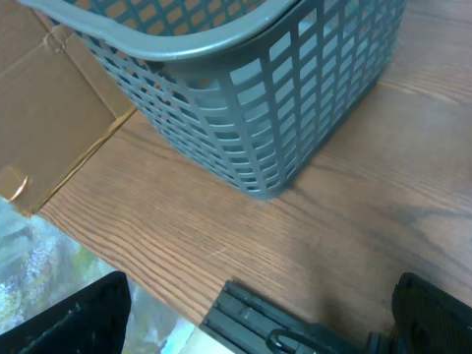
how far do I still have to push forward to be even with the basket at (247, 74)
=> Estimated 0.178 m.
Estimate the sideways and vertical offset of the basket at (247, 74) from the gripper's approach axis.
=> Shift 0.008 m left and 0.036 m up.
